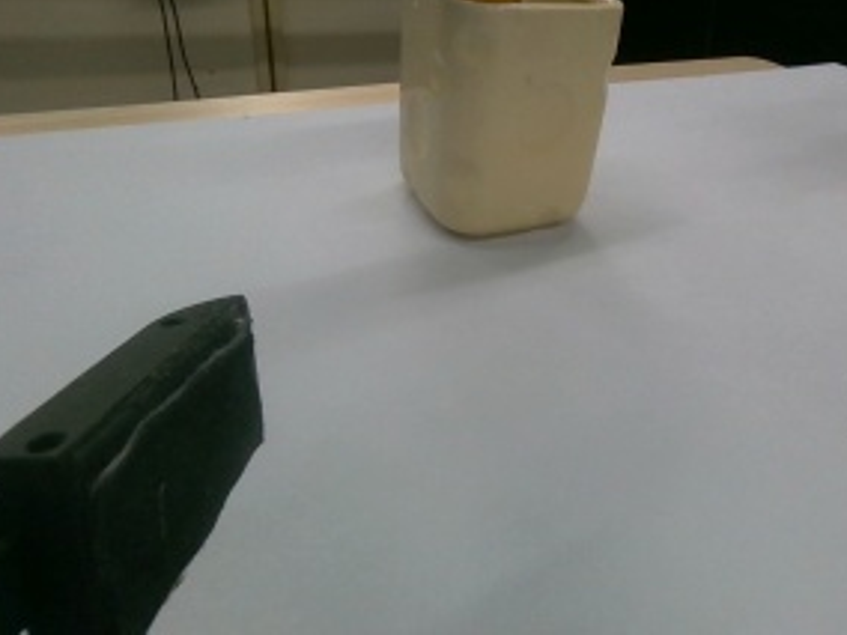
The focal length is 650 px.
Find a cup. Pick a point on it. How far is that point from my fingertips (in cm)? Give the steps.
Where the fingertips would meet: pixel (550, 319), depth: about 11.4 cm
Cup: pixel (505, 61), depth: about 26.2 cm
Ahead = object depth - fingertip depth = 26.2 - 11.4 = 14.8 cm
Right of the fingertips: about -0.6 cm
Down from the fingertips: about -9.5 cm
Straight-line distance = sqrt(ahead^2 + right^2 + down^2) = sqrt(14.8^2 + (-0.6)^2 + (-9.5)^2) = 17.6 cm
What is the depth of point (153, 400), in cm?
6.8
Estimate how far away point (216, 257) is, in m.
0.282
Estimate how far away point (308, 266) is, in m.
0.283
